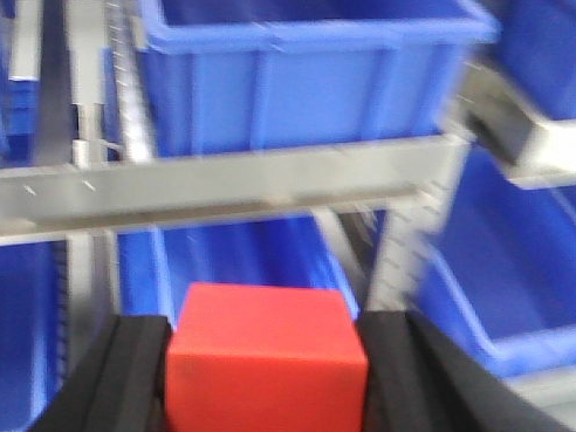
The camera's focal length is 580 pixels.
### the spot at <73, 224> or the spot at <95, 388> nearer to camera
Weighing the spot at <73, 224> against the spot at <95, 388> for camera distance, the nearer is the spot at <95, 388>.

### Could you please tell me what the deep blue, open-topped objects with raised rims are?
They look like blue plastic bins or trays.

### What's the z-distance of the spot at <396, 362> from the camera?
From where the picture was taken, the spot at <396, 362> is about 0.095 m away.

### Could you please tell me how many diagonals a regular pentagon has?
Five diagonals

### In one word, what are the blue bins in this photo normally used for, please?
Storage

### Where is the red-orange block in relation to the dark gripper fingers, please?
Between the gripper fingers

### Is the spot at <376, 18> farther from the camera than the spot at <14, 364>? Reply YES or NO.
NO.

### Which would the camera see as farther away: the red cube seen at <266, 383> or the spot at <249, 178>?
Given the red cube seen at <266, 383> and the spot at <249, 178>, the farther one from the lens is the spot at <249, 178>.

